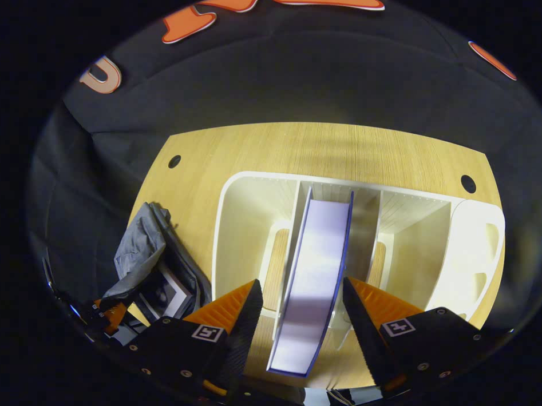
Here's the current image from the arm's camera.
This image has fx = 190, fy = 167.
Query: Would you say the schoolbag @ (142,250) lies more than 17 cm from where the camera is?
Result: Yes.
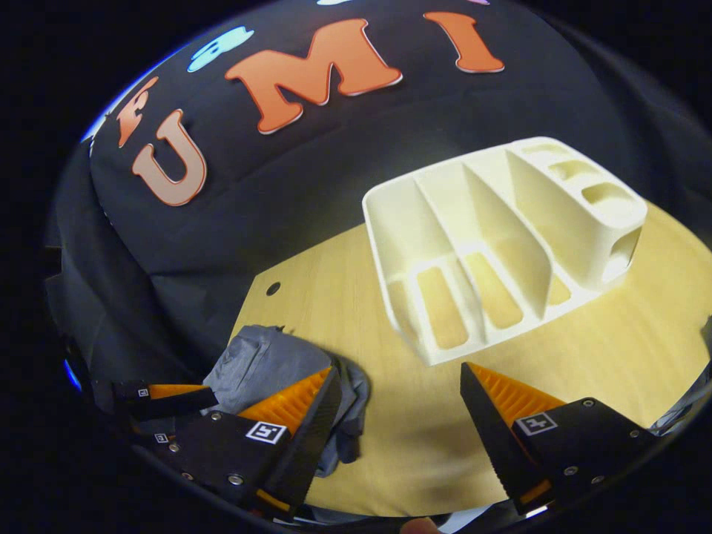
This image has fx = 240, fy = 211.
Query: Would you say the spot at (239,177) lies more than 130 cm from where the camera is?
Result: No.
